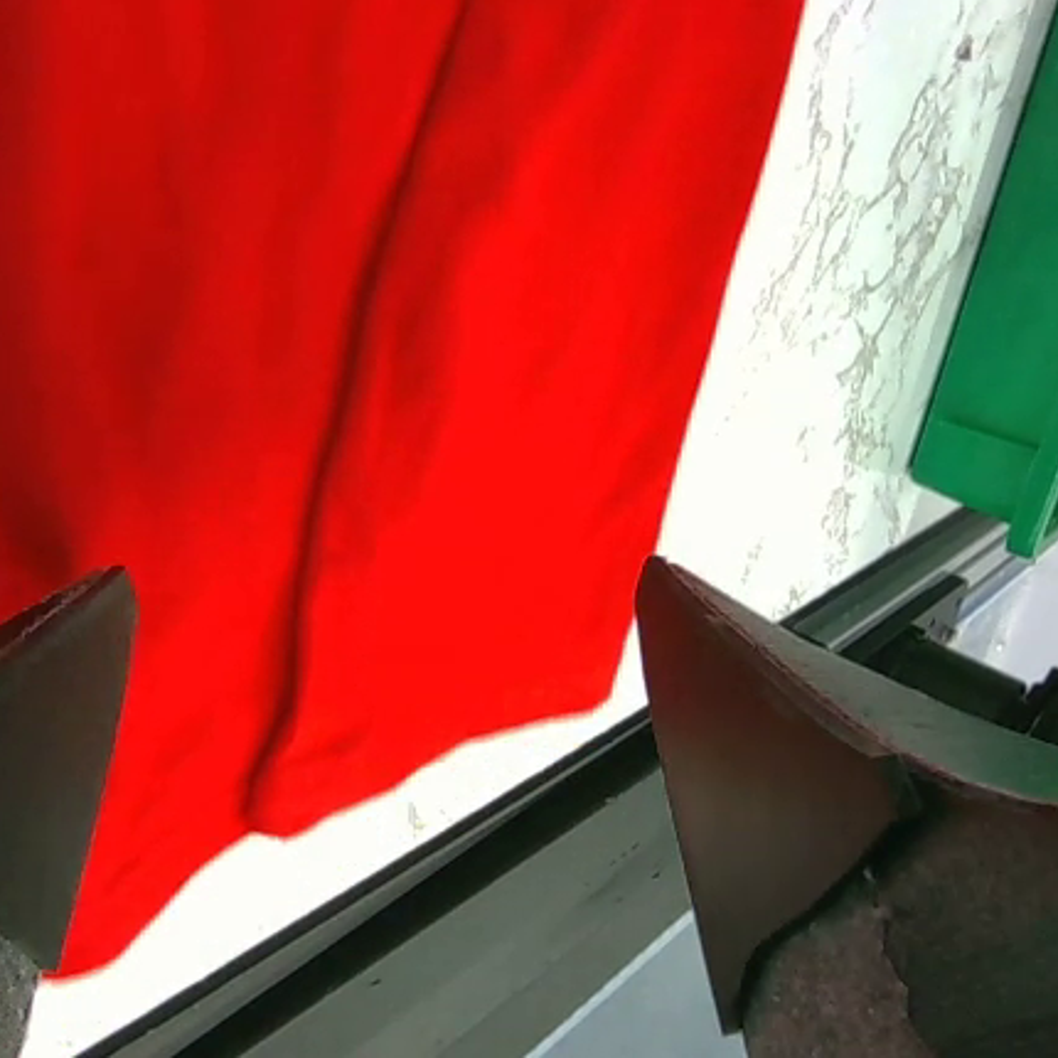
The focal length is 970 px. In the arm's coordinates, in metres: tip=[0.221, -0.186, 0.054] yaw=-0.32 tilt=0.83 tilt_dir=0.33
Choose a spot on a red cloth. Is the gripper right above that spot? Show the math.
Red cloth: pixel (335, 190)
Going straight down, the gripper lands at: (227, 501)
Error right in the image ≈ 0.025 m
Error up in the image ≈ 0.054 m
Image right, in the arm's axes = (cos(yaw), sin(yaw)) = (cos(-0.32), sin(-0.32)) = (0.949, -0.315)
Image up, in the arm's axes = (-sin(yaw), cos(yaw)) = (0.315, 0.949)
Move = error right × image right + error up × image up = 0.025 × (0.949, -0.315) + 0.054 × (0.315, 0.949) = (0.041, 0.043) m
New position = tip + move = (0.221, -0.186) + (0.041, 0.043) = (0.262, -0.143) m
Distance to move = √(0.041² + 0.043²) = 0.059 m
Lined up (within 0.02 m)? 0.059 ≥ 0.02, so no
